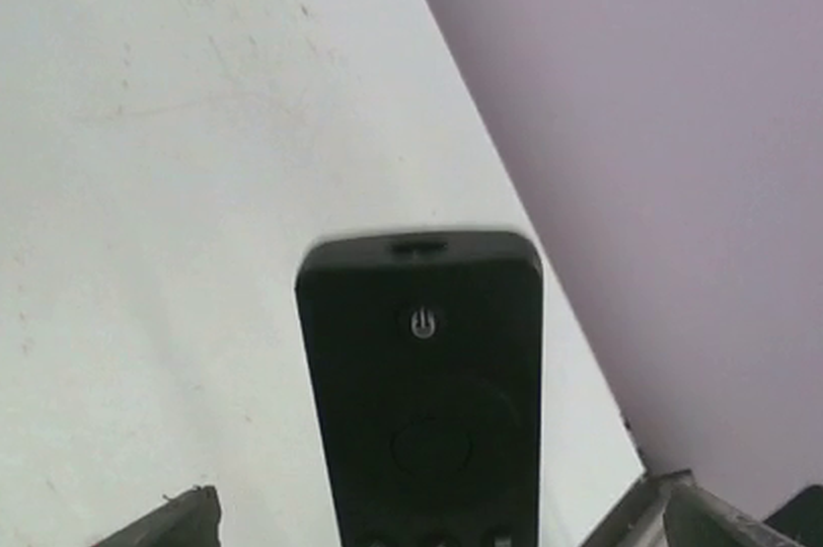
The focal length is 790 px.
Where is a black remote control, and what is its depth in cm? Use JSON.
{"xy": [424, 323], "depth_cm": 12.4}
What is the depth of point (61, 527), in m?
0.351
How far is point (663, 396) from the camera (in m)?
0.797
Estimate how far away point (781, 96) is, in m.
0.646
